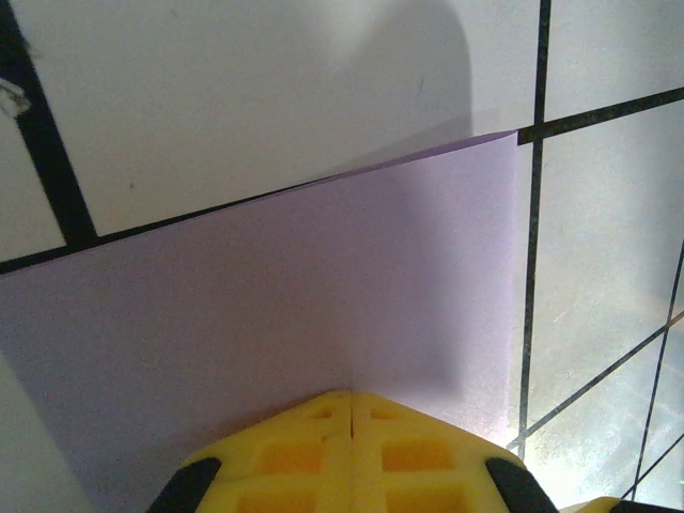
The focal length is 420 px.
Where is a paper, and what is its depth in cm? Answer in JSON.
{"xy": [153, 342], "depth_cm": 6.7}
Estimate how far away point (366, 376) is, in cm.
9.4
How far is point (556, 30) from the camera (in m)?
0.096
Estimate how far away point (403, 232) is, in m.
0.089
